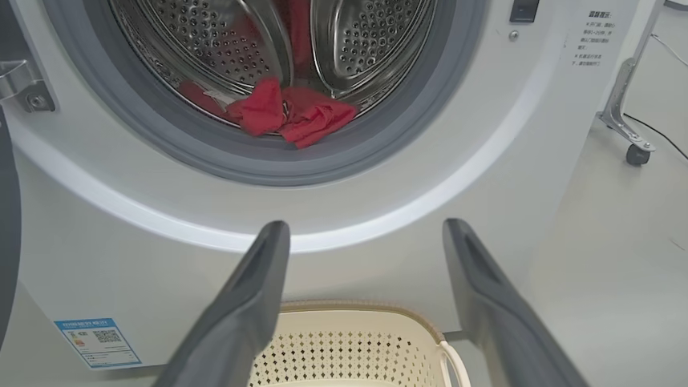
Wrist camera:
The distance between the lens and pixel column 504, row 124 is 34.5 cm.
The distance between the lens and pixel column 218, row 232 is 39.3 cm.
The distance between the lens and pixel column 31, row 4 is 25.0 cm.
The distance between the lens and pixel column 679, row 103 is 119.2 cm.
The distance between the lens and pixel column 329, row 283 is 44.1 cm.
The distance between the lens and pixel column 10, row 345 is 55.3 cm.
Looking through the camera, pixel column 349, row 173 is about 37.1 cm away.
